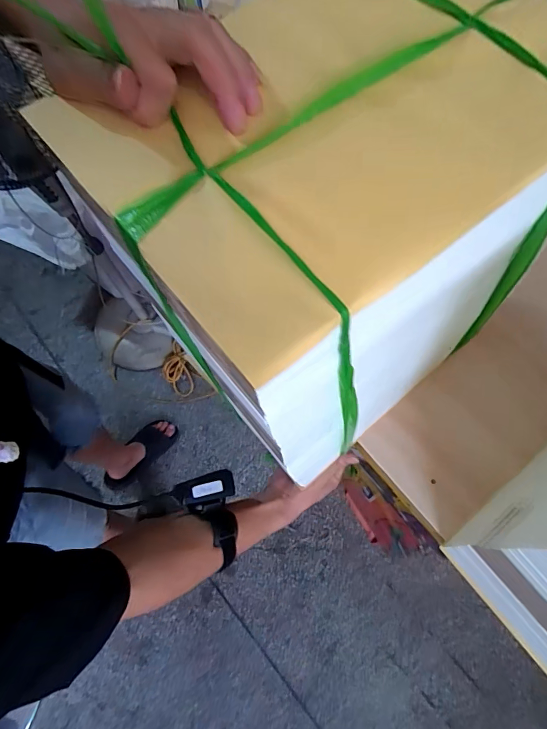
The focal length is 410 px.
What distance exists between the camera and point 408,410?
0.565 metres

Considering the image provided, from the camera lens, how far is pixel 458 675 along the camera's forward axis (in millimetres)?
1058

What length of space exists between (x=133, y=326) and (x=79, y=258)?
34.8 centimetres

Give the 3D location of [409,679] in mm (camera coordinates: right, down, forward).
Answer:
(383, 886, 1074)

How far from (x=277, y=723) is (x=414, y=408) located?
3.450 feet

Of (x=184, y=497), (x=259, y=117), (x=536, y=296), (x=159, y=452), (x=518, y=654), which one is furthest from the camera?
(x=159, y=452)

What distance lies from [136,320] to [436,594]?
1.365 meters

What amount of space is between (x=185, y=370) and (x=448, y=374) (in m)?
1.090

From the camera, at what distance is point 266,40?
14.22 inches

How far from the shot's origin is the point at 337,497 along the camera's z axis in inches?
50.26

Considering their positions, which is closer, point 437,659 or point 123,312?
point 437,659

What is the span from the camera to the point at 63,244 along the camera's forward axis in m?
1.234

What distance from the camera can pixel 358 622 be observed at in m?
1.151

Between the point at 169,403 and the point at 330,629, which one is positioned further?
the point at 169,403

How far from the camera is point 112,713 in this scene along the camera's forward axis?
108.3cm

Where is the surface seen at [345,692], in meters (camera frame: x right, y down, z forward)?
(0.202, 0.918, 1.080)

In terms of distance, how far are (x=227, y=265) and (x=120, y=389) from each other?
1455mm

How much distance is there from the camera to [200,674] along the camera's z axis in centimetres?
112.4

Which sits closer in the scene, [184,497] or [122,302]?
[184,497]

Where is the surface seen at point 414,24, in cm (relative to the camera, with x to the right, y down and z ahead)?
(11.2, -26.5, 32.7)

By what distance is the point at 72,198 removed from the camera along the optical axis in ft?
3.319

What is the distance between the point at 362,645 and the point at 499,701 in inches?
15.01

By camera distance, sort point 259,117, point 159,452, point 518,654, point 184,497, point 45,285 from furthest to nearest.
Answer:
point 45,285, point 159,452, point 518,654, point 184,497, point 259,117
